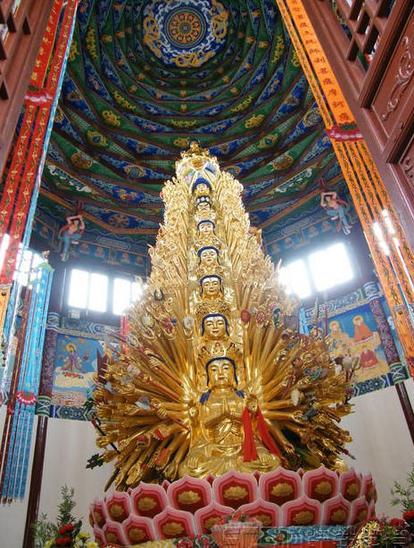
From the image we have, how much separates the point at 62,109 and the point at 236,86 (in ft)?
11.8

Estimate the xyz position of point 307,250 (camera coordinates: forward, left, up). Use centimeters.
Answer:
(942, -205, 48)

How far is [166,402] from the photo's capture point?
4.36 meters

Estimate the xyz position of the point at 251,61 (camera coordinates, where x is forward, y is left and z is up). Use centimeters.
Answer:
(948, -91, 437)

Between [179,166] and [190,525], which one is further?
[179,166]

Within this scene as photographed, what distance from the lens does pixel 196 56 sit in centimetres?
1004

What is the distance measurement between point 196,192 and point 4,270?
11.5 feet

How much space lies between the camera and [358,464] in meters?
7.06

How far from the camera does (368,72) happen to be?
2598 mm

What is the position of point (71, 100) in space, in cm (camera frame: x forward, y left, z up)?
(875, 256, 329)

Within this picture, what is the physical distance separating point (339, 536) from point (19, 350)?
205 inches

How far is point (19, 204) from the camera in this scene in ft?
13.2

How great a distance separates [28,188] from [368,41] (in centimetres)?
300

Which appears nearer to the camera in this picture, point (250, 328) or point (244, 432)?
point (244, 432)

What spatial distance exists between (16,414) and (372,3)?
627 cm

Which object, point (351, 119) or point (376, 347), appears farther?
point (376, 347)

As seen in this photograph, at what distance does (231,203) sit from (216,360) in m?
2.49

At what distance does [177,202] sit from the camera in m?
6.47

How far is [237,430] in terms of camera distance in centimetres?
429

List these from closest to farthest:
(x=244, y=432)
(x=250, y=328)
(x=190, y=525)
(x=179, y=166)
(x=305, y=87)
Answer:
(x=190, y=525)
(x=244, y=432)
(x=250, y=328)
(x=179, y=166)
(x=305, y=87)

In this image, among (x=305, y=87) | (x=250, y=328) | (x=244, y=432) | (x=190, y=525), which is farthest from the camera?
(x=305, y=87)

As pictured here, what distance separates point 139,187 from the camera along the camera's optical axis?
9.73 m

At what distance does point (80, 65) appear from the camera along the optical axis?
8.61 meters
